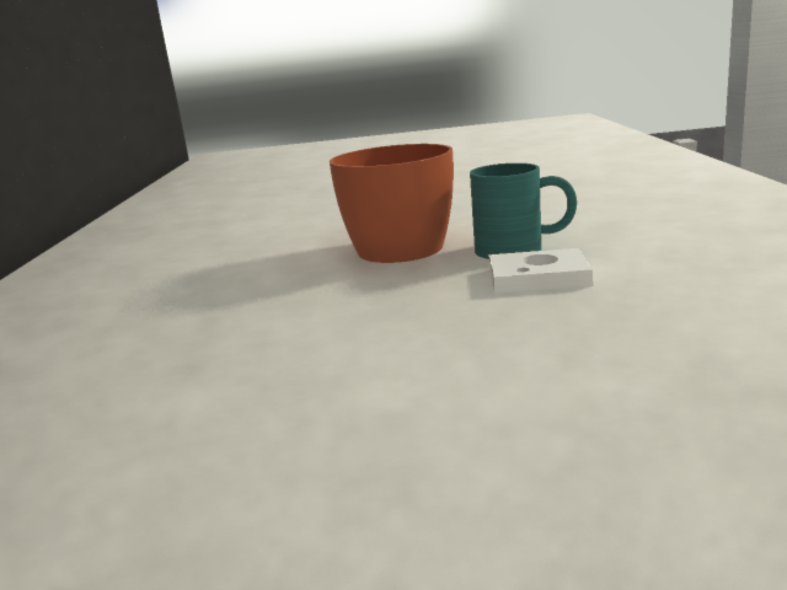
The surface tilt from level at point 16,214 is 90 degrees.
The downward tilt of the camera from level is 20 degrees.
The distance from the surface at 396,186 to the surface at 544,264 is 165 mm.
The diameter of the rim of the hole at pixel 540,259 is 33 mm.
